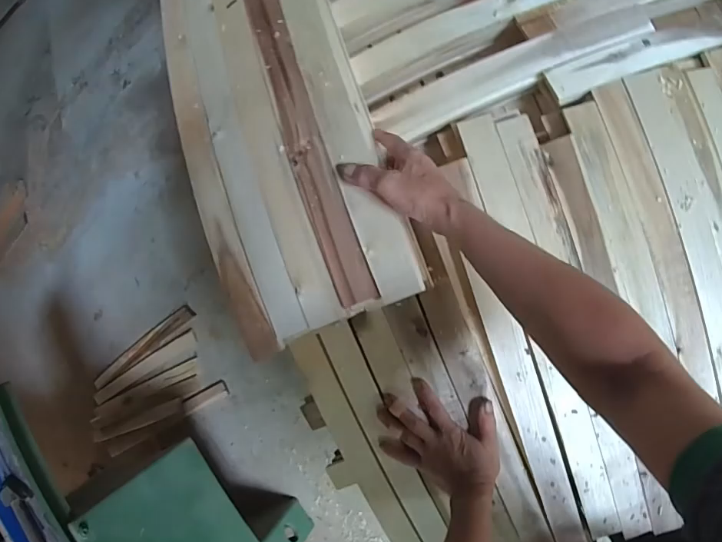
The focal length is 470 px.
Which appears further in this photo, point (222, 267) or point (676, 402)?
point (222, 267)

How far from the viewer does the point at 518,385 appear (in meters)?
0.56

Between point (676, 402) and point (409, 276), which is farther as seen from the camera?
point (409, 276)

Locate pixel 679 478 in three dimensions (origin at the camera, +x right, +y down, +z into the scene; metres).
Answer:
(0.188, 0.126, 0.216)

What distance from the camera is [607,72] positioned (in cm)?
51.1

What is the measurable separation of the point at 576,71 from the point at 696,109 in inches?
6.72

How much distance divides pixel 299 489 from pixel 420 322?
1068mm

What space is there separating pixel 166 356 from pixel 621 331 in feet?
4.99

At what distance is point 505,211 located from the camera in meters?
0.56

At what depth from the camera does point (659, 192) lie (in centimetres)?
49.9

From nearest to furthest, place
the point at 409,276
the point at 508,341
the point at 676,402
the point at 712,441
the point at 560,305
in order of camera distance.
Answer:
the point at 712,441, the point at 676,402, the point at 560,305, the point at 409,276, the point at 508,341

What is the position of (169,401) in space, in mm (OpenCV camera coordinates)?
(-703, 426, 1536)

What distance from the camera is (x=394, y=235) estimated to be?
0.52 meters

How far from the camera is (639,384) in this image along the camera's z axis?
29.4 centimetres

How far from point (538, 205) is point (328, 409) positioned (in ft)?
1.30

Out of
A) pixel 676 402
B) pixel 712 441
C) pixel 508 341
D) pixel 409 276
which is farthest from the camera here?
pixel 508 341

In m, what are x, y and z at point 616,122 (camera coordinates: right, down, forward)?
(0.310, -0.199, 0.513)

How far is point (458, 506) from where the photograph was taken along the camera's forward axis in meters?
0.54

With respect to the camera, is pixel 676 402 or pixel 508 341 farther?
pixel 508 341

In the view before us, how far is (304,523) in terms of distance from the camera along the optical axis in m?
1.35

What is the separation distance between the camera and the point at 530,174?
0.55m

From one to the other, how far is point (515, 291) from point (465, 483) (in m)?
0.29

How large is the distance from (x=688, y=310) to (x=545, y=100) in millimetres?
345
